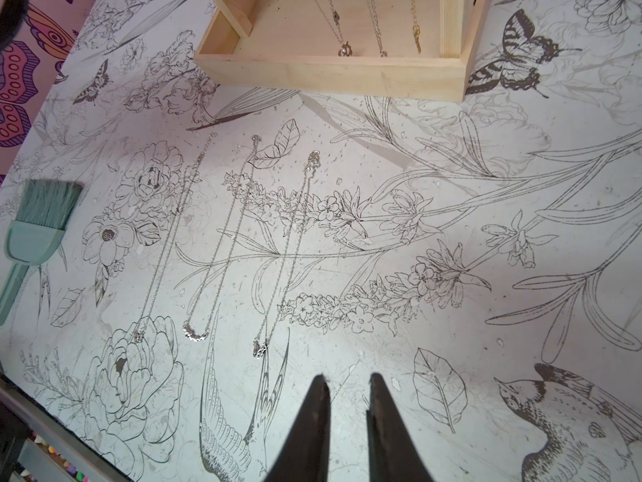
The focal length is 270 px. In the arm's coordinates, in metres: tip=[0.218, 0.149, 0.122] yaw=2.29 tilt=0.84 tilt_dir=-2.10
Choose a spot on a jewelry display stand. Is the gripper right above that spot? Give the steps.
Jewelry display stand: at (270, 44)
Spot straight below the gripper: (398, 362)
Gap right in the picture ≈ -0.137 m
Gap up in the picture ≈ 0.331 m
Picture right, in the arm's axes = (cos(yaw), sin(yaw)) = (cos(2.29), sin(2.29)) = (-0.659, 0.752)
Picture up, in the arm's axes = (-sin(yaw), cos(yaw)) = (-0.752, -0.659)
Move = gap right * picture right + gap up * picture up = -0.137 * (-0.659, 0.752) + 0.331 * (-0.752, -0.659) = (-0.159, -0.321) m
Target = tip + move = (0.218, 0.149) + (-0.159, -0.321) = (0.059, -0.172) m
Distance to move = sqrt((-0.159)^2 + (-0.321)^2) = 0.358 m
Lined up (within 0.02 m)? 0.358 >= 0.02, so no
